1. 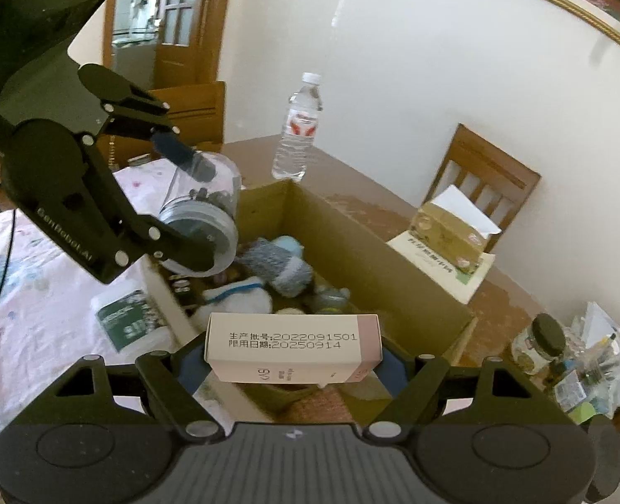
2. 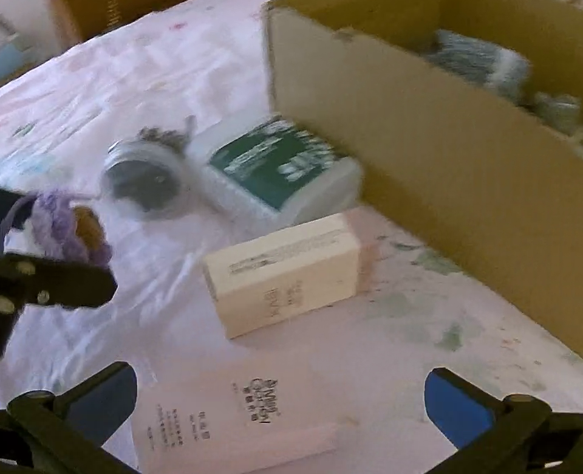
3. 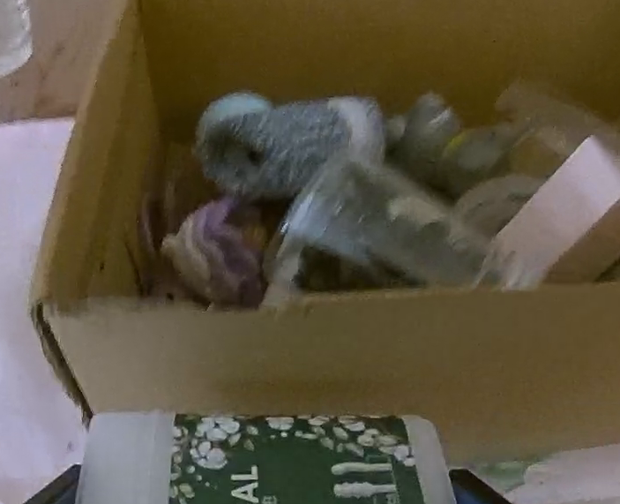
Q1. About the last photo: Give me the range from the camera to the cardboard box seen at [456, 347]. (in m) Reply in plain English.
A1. The depth of the cardboard box seen at [456, 347] is 0.164 m.

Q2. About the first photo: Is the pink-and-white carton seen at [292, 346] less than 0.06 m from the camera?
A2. no

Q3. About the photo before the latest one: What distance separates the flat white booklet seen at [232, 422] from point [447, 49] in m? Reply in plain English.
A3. In the real scene, the flat white booklet seen at [232, 422] and point [447, 49] are separated by 0.262 m, point to point.

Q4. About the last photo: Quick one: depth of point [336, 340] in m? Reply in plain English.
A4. The scene depth at point [336, 340] is 0.157 m.

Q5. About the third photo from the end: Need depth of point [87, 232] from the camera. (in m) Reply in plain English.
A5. Measured from the camera, point [87, 232] is 0.103 m away.

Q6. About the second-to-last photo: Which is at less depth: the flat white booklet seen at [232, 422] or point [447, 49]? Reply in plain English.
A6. Comparing the flat white booklet seen at [232, 422] and point [447, 49], the smaller distance from the camera belongs to the flat white booklet seen at [232, 422].

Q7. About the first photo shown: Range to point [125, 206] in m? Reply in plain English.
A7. Seen from the camera, point [125, 206] lies at a depth of 0.123 m.

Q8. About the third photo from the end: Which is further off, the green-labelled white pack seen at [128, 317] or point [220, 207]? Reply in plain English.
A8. Given the green-labelled white pack seen at [128, 317] and point [220, 207], the farther one from the lens is the green-labelled white pack seen at [128, 317].

